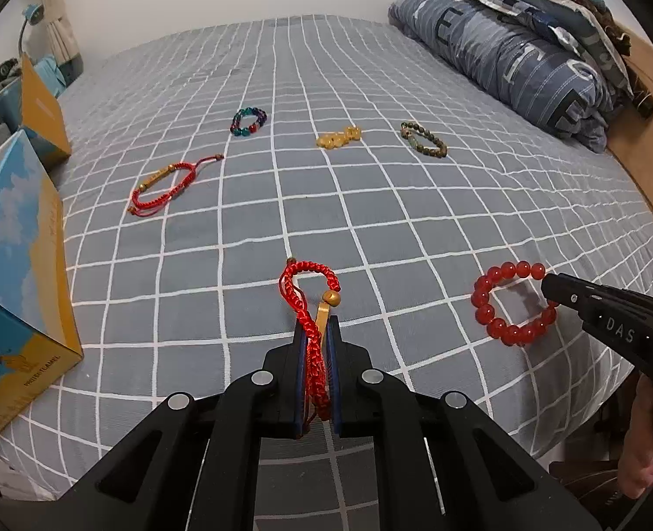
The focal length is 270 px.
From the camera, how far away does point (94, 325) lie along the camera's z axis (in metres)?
0.142

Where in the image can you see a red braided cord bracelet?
(307, 300)

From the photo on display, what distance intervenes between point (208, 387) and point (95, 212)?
21.9 centimetres

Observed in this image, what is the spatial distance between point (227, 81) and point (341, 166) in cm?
38.2

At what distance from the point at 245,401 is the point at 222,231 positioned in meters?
0.154

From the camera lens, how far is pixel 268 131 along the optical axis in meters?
0.281

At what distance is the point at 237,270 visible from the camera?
176mm

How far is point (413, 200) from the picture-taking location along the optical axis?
22.6cm

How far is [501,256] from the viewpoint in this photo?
0.666ft

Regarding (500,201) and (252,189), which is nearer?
(252,189)

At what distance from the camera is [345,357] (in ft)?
0.299

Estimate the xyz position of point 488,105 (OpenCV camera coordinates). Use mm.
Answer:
(381, -369, 457)

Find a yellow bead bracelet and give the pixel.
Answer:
(338, 138)

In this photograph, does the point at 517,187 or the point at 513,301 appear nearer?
the point at 513,301

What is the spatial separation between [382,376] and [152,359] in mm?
141

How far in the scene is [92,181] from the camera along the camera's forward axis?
222 millimetres

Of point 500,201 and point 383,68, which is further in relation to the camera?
point 383,68

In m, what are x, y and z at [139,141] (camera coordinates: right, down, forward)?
(-0.257, -0.172, 0.274)

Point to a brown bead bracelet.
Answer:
[422, 139]

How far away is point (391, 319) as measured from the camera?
0.162 m

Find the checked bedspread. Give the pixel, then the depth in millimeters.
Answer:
[360, 221], 206 millimeters

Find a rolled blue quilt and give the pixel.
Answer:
[513,54]

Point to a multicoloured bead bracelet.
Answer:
[248,121]
